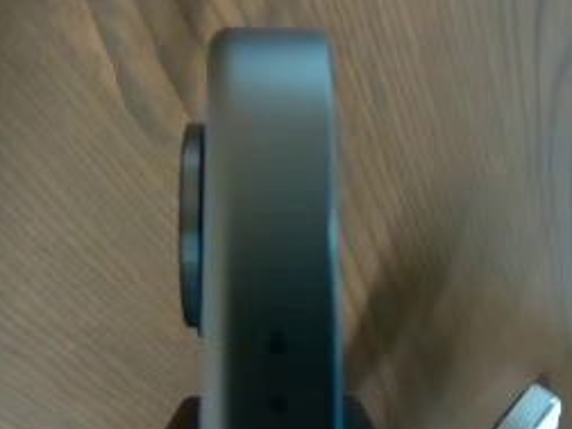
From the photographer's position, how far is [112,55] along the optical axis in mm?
258

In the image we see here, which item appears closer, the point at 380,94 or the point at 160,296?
the point at 160,296

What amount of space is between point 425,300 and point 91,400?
0.253 m

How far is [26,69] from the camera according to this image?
23.9 centimetres

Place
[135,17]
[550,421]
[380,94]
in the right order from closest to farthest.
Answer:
1. [135,17]
2. [380,94]
3. [550,421]

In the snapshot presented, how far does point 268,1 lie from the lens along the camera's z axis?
0.296m

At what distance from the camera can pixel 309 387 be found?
6.1cm

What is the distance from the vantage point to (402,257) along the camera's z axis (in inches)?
18.21

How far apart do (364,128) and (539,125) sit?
185 mm

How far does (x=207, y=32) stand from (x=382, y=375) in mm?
312

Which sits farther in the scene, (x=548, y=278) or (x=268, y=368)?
(x=548, y=278)

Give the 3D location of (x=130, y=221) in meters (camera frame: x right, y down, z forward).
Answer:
(-0.064, 0.003, 0.300)

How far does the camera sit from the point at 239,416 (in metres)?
0.061

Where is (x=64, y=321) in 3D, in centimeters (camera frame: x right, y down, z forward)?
(-9.1, 4.4, 30.1)

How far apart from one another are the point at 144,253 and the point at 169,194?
2.8cm

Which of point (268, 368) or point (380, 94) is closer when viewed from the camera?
point (268, 368)

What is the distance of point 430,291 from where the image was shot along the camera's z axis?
508 mm

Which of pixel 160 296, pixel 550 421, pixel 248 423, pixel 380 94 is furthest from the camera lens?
pixel 550 421

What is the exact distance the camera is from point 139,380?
350 mm

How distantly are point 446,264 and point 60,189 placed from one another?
30.4cm

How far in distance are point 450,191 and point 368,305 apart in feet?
0.285

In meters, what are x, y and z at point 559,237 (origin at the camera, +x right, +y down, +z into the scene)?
(0.224, 0.018, 0.616)

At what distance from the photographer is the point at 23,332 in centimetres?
29.0
